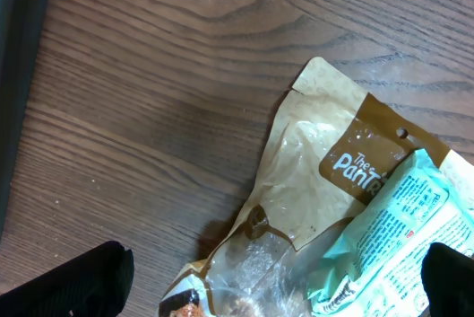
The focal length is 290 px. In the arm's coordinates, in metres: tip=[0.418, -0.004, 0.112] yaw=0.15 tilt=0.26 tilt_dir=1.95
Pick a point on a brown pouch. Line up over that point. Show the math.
Brown pouch: at (320, 181)
Where the gripper would land: (274, 180)
Gap right in the picture ~ 0.029 m
Gap up in the picture ~ -0.002 m
Picture right, in the arm's axes = (cos(yaw), sin(yaw)) = (cos(0.15), sin(0.15)) = (0.989, 0.149)
Picture up, in the arm's axes = (-sin(yaw), cos(yaw)) = (-0.149, 0.989)
Move = gap right * picture right + gap up * picture up = 0.029 * (0.989, 0.149) + (-0.002) * (-0.149, 0.989) = (0.029, 0.002) m
Goal = tip + move = (0.418, -0.004) + (0.029, 0.002) = (0.447, -0.002) m
Length of the move = sqrt(0.029**2 + 0.002**2) = 0.029 m
Already lined up (within 0.02 m)? 0.029 >= 0.02, so no
